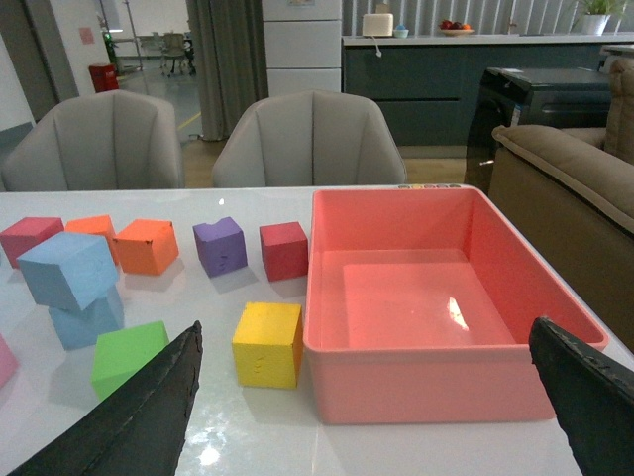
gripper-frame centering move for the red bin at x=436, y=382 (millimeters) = right by 91; down by 199
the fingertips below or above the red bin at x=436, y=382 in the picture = above
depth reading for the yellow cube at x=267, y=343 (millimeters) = 376
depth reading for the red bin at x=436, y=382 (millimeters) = 332
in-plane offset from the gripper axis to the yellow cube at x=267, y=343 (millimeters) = left by 57; down by 202
